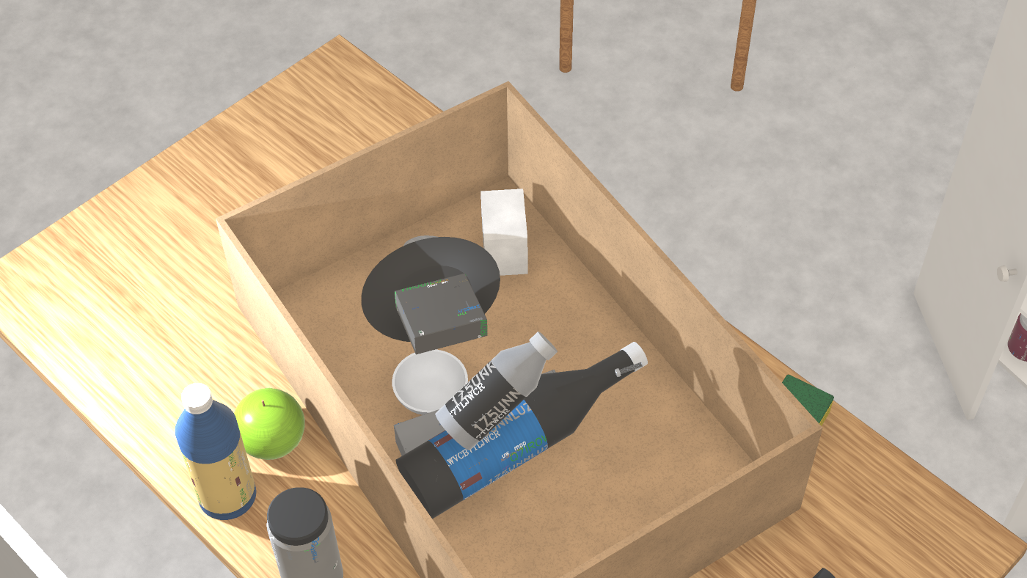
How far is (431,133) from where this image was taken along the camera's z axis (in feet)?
6.18

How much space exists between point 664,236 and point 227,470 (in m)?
1.64

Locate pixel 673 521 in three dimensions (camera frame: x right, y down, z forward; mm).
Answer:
(160, 232, 1546)

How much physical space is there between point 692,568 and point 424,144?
0.60 metres

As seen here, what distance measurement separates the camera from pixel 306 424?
71.26 inches

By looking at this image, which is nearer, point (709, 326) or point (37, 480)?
point (709, 326)

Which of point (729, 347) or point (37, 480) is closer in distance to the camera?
point (729, 347)

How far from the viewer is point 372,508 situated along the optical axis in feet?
5.71

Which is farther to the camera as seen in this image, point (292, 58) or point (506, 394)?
point (292, 58)

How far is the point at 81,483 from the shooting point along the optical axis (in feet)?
9.23

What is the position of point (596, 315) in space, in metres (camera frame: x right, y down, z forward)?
(0.101, 0.033, 1.897)

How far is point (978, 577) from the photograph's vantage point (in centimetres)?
168.2

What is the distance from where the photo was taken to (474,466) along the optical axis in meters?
1.67

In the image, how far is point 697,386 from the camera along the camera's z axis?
181.1cm

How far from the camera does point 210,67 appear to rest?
3.46 m

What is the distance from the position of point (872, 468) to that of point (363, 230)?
2.232 ft

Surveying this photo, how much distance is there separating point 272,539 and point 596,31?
2156 millimetres
